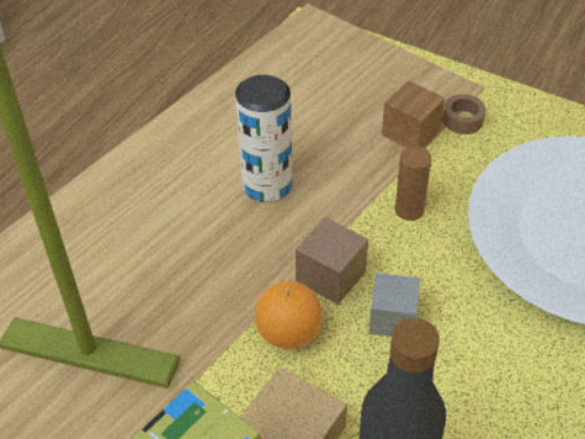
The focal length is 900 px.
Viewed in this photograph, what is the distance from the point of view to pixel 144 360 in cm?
80.8

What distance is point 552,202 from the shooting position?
0.937 m

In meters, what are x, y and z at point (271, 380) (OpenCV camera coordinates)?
(-0.017, 0.135, 0.761)

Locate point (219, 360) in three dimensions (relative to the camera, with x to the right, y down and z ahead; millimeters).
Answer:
(-65, 127, 821)

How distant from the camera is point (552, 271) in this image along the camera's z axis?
0.876 m

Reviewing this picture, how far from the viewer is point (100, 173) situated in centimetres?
97.8

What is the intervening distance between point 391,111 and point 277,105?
0.580 ft

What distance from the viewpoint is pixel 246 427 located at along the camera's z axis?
59.7 centimetres

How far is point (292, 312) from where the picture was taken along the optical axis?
0.789 metres

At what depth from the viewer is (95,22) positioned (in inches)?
90.88

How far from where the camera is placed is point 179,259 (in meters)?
0.898

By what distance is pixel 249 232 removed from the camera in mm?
920

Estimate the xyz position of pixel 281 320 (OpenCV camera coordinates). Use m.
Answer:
(-0.009, 0.088, 0.789)
